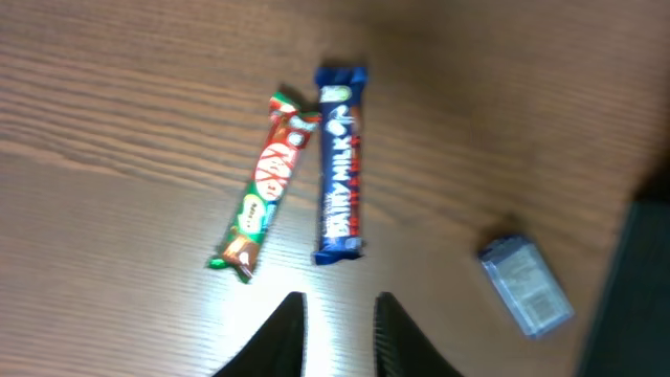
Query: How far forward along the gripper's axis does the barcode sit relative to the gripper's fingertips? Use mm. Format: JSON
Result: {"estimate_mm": 123}
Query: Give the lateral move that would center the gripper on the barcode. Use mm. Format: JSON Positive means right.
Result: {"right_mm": 158}
